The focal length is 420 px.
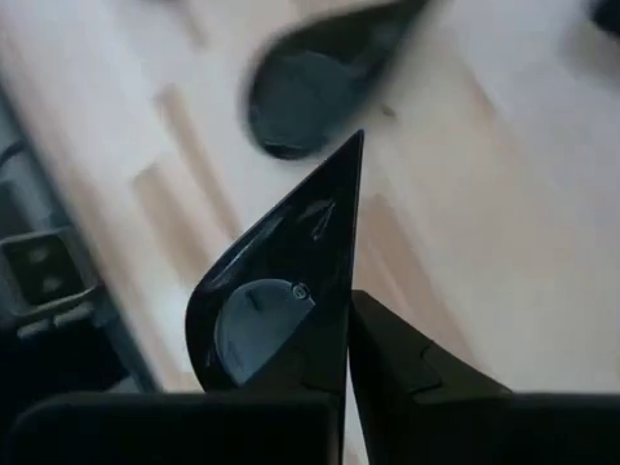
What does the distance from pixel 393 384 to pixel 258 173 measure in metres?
0.150

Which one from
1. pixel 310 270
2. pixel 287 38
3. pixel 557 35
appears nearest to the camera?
pixel 310 270

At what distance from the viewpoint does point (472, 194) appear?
16.1 centimetres

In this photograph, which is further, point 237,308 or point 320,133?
point 320,133

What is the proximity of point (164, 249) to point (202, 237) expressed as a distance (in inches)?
1.18

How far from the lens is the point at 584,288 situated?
5.90 inches

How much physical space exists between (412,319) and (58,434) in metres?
0.161

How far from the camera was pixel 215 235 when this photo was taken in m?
0.223

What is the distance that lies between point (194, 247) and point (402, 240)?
11.5 centimetres

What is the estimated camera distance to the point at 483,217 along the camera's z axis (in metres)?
0.161

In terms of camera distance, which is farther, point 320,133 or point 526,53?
point 320,133

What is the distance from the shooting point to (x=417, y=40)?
0.160 meters

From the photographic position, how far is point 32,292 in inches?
8.88

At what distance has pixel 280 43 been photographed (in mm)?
170

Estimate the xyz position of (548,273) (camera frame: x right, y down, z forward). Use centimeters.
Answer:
(8.7, 1.5, 15.4)

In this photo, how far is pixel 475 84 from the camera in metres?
0.153

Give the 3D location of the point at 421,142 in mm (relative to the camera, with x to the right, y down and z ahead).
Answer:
(44, -35, 166)

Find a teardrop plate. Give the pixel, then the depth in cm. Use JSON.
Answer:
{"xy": [274, 304], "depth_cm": 10.7}
